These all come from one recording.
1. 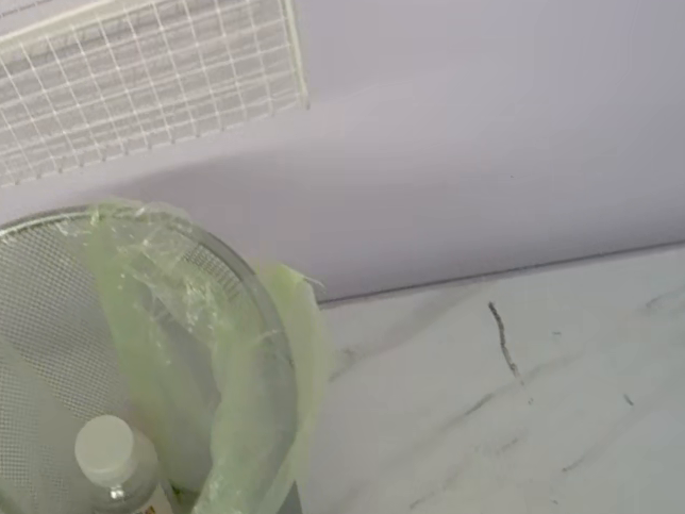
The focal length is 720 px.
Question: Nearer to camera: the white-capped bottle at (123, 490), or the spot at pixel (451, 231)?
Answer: the white-capped bottle at (123, 490)

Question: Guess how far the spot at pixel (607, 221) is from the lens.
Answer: 27.5 in

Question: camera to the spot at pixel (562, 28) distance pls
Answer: 22.5 in

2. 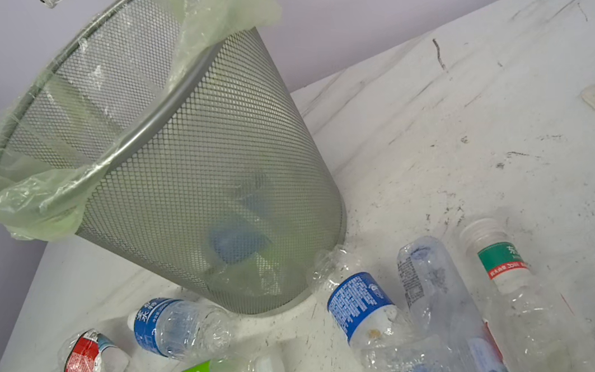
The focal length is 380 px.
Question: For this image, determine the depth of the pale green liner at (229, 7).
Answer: 10.1 in

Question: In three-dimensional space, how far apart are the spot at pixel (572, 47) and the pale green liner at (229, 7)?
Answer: 17.1 in

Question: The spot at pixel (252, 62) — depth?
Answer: 11.8 in

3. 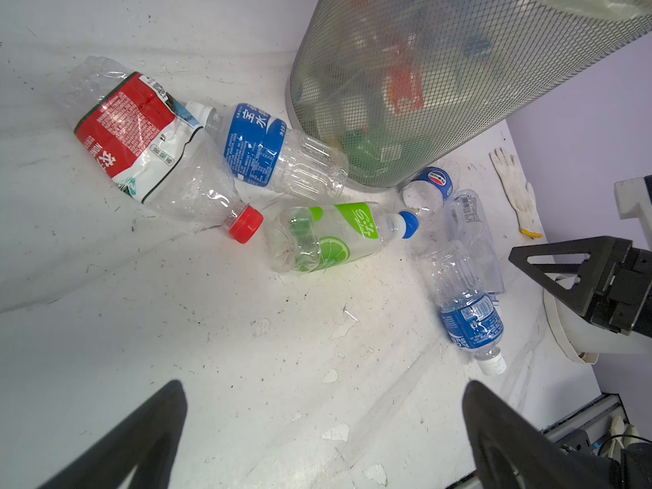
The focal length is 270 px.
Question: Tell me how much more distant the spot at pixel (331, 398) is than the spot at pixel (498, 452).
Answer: 7.5 in

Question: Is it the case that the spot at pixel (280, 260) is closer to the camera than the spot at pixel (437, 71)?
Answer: no

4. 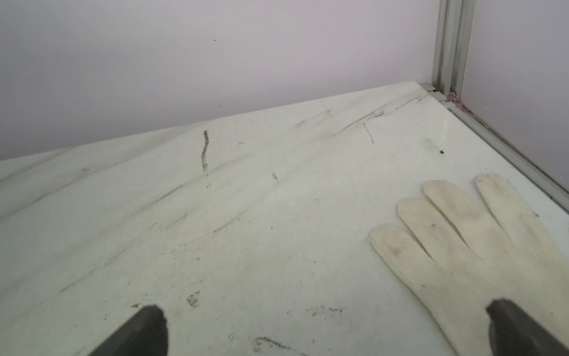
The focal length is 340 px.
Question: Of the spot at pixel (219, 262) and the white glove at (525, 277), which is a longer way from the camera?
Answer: the spot at pixel (219, 262)

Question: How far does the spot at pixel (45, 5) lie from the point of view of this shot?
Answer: 13.4 in

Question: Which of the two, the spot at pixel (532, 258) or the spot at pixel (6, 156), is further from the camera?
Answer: the spot at pixel (6, 156)

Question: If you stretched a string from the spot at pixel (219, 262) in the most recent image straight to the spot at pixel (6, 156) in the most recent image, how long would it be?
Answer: 12.5 in

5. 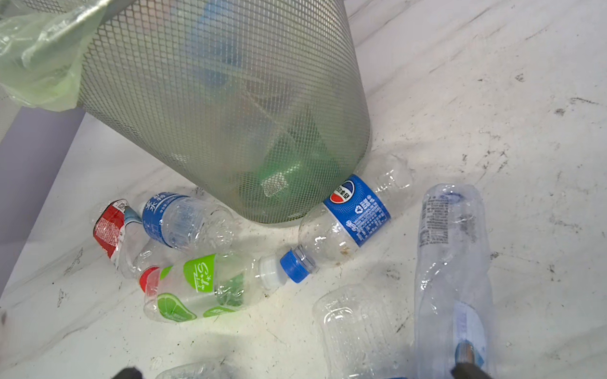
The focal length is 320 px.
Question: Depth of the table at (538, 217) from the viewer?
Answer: 11.6 in

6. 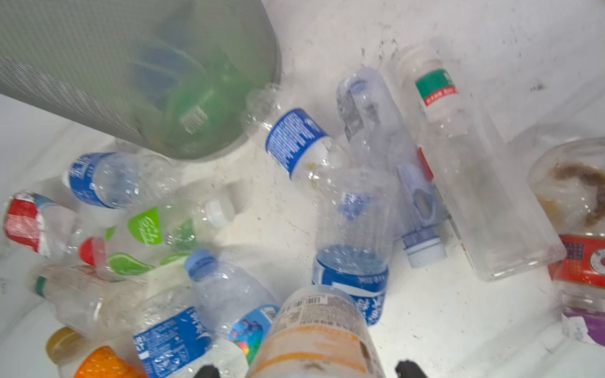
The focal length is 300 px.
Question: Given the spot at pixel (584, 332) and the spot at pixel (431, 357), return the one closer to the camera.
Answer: the spot at pixel (584, 332)

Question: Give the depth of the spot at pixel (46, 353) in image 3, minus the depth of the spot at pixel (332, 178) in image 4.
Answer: -5.1 in

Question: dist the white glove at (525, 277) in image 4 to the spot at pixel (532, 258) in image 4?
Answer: 0.7 in

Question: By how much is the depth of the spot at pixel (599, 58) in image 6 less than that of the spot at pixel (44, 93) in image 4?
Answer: 4.3 in

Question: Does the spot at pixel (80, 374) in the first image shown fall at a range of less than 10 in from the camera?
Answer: no

